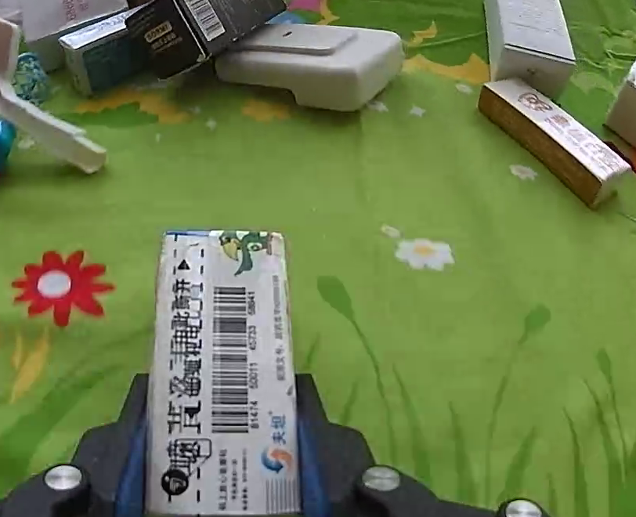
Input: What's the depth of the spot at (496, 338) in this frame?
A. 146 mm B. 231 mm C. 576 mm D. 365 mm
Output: A
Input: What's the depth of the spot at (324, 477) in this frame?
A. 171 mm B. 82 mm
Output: B
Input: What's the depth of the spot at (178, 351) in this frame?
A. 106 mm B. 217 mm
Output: A
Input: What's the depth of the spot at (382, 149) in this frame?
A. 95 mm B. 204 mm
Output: B
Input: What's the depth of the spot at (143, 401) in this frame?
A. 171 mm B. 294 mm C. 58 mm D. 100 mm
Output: D
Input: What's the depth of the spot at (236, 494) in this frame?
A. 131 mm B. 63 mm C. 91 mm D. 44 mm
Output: C
